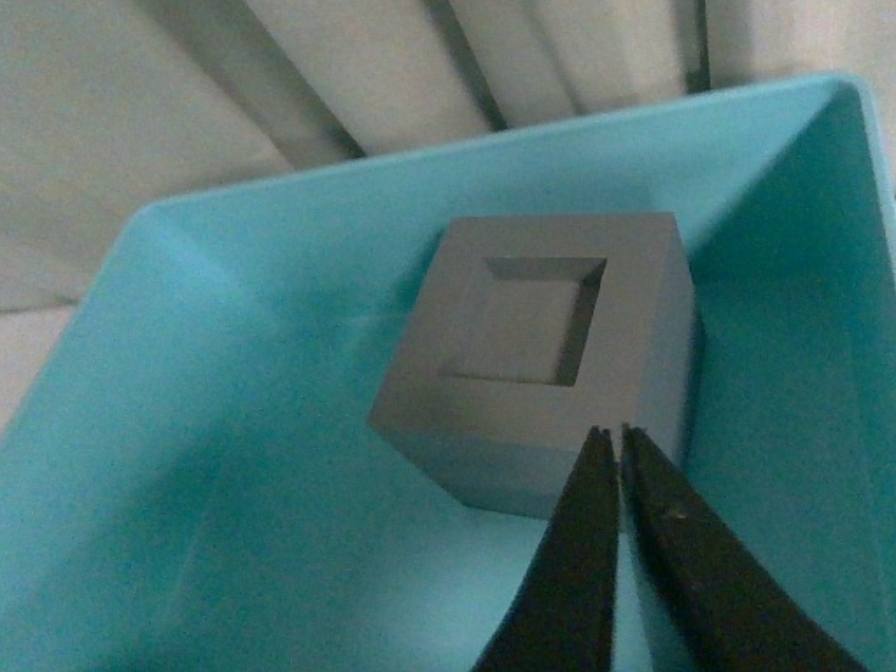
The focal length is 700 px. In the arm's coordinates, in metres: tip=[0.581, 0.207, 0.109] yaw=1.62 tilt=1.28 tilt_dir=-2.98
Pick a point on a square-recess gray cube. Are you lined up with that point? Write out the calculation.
Square-recess gray cube: at (555, 326)
Going straight down, the gripper lands: below the picture
Gap right in the picture ≈ -0.034 m
Gap up in the picture ≈ 0.098 m
Picture right, in the arm's axes = (cos(yaw), sin(yaw)) = (cos(1.62), sin(1.62)) = (-0.049, 0.999)
Picture up, in the arm's axes = (-sin(yaw), cos(yaw)) = (-0.999, -0.049)
Move = gap right · picture right + gap up · picture up = -0.034 · (-0.049, 0.999) + 0.098 · (-0.999, -0.049) = (-0.096, -0.039) m
Target = tip + move = (0.581, 0.207) + (-0.096, -0.039) = (0.485, 0.168) m
Length of the move = √((-0.096)² + (-0.039)²) = 0.104 m
Lined up (within 0.02 m)? 0.104 ≥ 0.02, so no
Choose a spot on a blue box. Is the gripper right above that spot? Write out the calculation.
Blue box: at (198, 524)
Going straight down, the gripper lands: below the picture
Gap right in the picture ≈ -0.248 m
Gap up in the picture ≈ 0.089 m
Picture right, in the arm's axes = (cos(yaw), sin(yaw)) = (cos(1.62), sin(1.62)) = (-0.049, 0.999)
Picture up, in the arm's axes = (-sin(yaw), cos(yaw)) = (-0.999, -0.049)
Move = gap right · picture right + gap up · picture up = -0.248 · (-0.049, 0.999) + 0.089 · (-0.999, -0.049) = (-0.077, -0.252) m
Target = tip + move = (0.581, 0.207) + (-0.077, -0.252) = (0.504, -0.045) m
Length of the move = √((-0.077)² + (-0.252)²) = 0.264 m
Lined up (within 0.02 m)? 0.264 ≥ 0.02, so no
